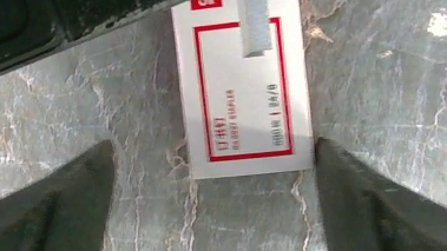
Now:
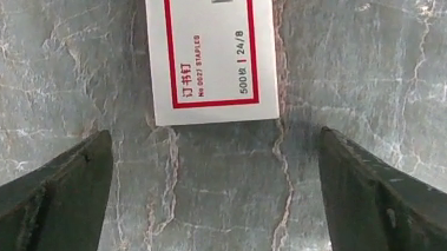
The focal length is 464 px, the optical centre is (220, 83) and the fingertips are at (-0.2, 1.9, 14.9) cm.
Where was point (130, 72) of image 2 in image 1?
[152, 110]
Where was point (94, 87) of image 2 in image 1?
[117, 124]
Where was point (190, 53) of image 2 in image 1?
[224, 107]
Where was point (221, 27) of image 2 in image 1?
[253, 81]
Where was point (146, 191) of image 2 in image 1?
[165, 227]
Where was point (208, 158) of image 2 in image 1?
[227, 196]
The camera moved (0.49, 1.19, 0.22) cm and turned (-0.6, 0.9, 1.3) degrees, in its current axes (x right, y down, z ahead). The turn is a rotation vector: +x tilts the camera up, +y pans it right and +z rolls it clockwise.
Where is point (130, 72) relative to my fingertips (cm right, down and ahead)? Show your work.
In image 1: (152, 110)
Lens distortion: small
With the camera's turn undone = (152, 110) rotated by (0.6, -0.9, -1.3) degrees = (145, 107)
Disparity in y = 107 - 72 = 35 px
Pixels from centre = 107 - 83 = 24 px
Depth = (focal length × move down - pixels from centre × move ahead) / disparity = (464 × 1.19 - 24 × 0.22) / 35 = (552.16 - 5.28) / 35 = 546.88 / 35 = 15.6 cm
Right of the camera = (x - centre x) × depth / focal length = (130 - 220) × 15.6 / 464 = -3.0 cm
Down from the camera = (y - centre y) × depth / focal length = (72 - 83) × 15.6 / 464 = -0.4 cm
From the fingertips = (right, down, depth) - fingertips = (-3.0, -0.4, 15.6) - (-0.2, 1.9, 14.9) = (-2.8, -2.3, 0.7) cm
Is that point where the fingertips would close? no
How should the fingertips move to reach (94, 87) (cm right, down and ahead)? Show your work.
In image 1: (117, 124)
Lens distortion: small
With the camera's turn undone = (117, 124) rotated by (0.6, -0.9, -1.3) degrees = (110, 122)
Disparity in y = 122 - 87 = 35 px
Pixels from centre = 122 - 83 = 39 px
Depth = (focal length × move down - pixels from centre × move ahead) / disparity = (464 × 1.19 - 39 × 0.22) / 35 = (552.16 - 8.58) / 35 = 543.58 / 35 = 15.5 cm
Right of the camera = (x - centre x) × depth / focal length = (94 - 220) × 15.5 / 464 = -4.2 cm
Down from the camera = (y - centre y) × depth / focal length = (87 - 83) × 15.5 / 464 = 0.1 cm
From the fingertips = (right, down, depth) - fingertips = (-4.2, 0.1, 15.5) - (-0.2, 1.9, 14.9) = (-4.0, -1.8, 0.6) cm
Is that point where the fingertips would close? no
